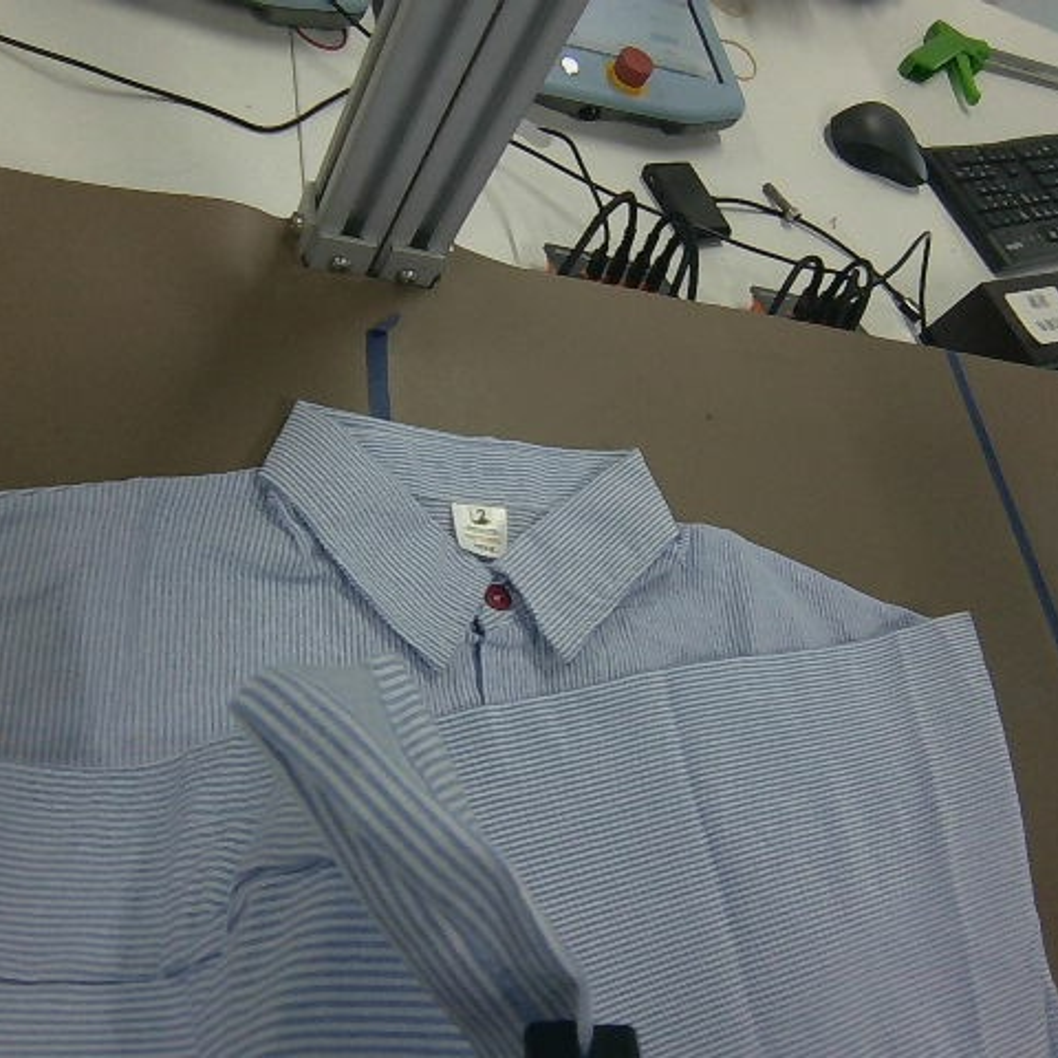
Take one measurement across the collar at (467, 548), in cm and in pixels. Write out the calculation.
True span ≈ 15.1 cm
Endpoints: (304, 525), (642, 574)
Span in pixels = √((642 - 304)² + (574 - 525)²) = 342 px
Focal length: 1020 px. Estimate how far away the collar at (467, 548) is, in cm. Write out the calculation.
Depth = focal length × true span / span in pixels = 1020 × 15.1 / 342 = 45.0 cm
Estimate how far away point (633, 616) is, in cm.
45.8
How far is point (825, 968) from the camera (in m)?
0.41
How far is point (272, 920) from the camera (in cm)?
29.3
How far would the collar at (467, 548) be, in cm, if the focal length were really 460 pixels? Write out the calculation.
Depth = focal length × true span / span in pixels = 460 × 15.1 / 342 = 20.3 cm
